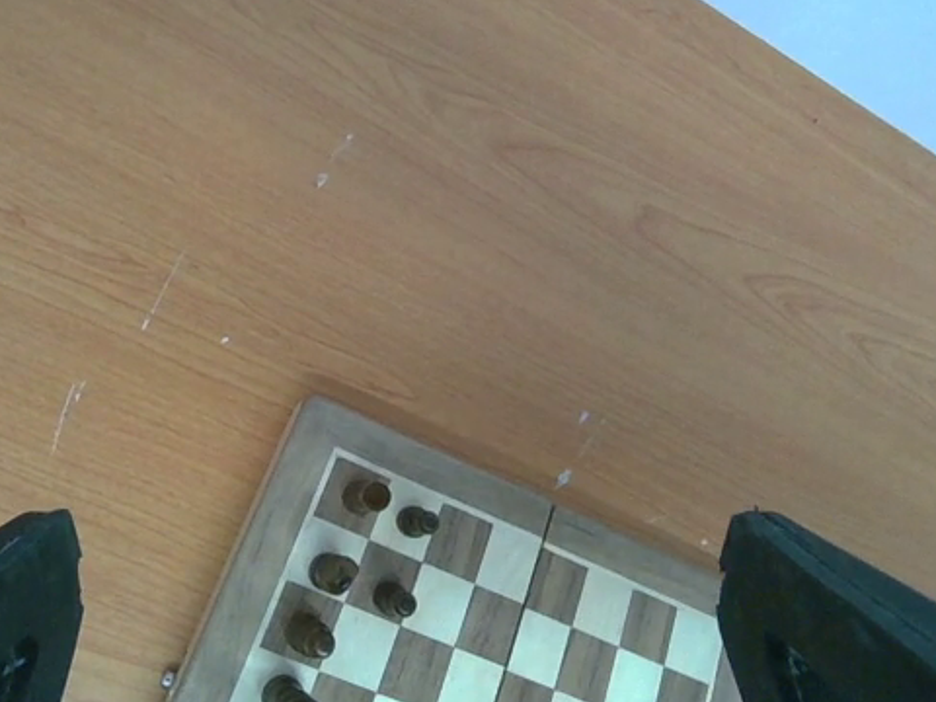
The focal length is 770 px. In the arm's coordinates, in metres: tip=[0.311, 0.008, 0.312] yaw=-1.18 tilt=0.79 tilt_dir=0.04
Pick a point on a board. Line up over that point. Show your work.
Board: at (556, 632)
Spot straight below the gripper: (196, 529)
Error right in the picture ≈ 0.179 m
Error up in the picture ≈ -0.050 m
Picture right, in the arm's axes = (cos(yaw), sin(yaw)) = (cos(-1.18), sin(-1.18)) = (0.381, -0.925)
Picture up, in the arm's axes = (-sin(yaw), cos(yaw)) = (0.925, 0.381)
Move = error right × picture right + error up × picture up = 0.179 × (0.381, -0.925) + (-0.050) × (0.925, 0.381) = (0.022, -0.185) m
Target = tip + move = (0.311, 0.008) + (0.022, -0.185) = (0.333, -0.177) m
Length of the move = √(0.022² + (-0.185)²) = 0.186 m
Lined up already (within 0.02 m)? 0.186 ≥ 0.02, so no
